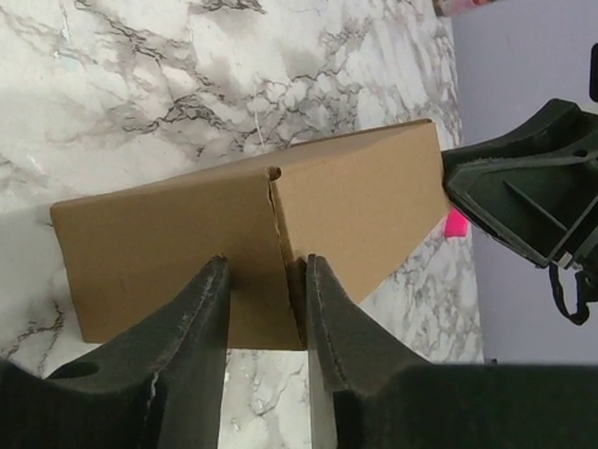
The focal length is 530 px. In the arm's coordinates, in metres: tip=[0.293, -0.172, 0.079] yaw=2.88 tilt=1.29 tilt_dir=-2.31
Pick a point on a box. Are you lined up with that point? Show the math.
Box: pixel (340, 197)
Spot straight below the gripper: (264, 267)
Error right in the image ≈ 0.029 m
Error up in the image ≈ 0.023 m
Image right, in the arm's axes = (cos(yaw), sin(yaw)) = (cos(2.88), sin(2.88)) = (-0.966, 0.259)
Image up, in the arm's axes = (-sin(yaw), cos(yaw)) = (-0.259, -0.966)
Move = error right × image right + error up × image up = 0.029 × (-0.966, 0.259) + 0.023 × (-0.259, -0.966) = (-0.034, -0.015) m
Target = tip + move = (0.293, -0.172) + (-0.034, -0.015) = (0.259, -0.187) m
Length of the move = √((-0.034)² + (-0.015)²) = 0.037 m
Lined up (within 0.02 m)? 0.037 ≥ 0.02, so no
